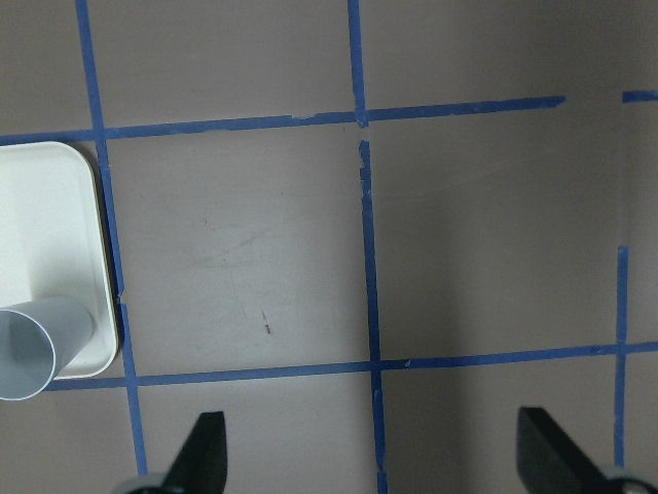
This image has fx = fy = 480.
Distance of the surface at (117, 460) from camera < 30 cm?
Nope
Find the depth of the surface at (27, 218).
44 cm
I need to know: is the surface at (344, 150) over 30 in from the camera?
Nope
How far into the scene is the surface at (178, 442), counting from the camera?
48 cm
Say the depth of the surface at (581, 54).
42 cm
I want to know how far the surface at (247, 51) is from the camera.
42 cm
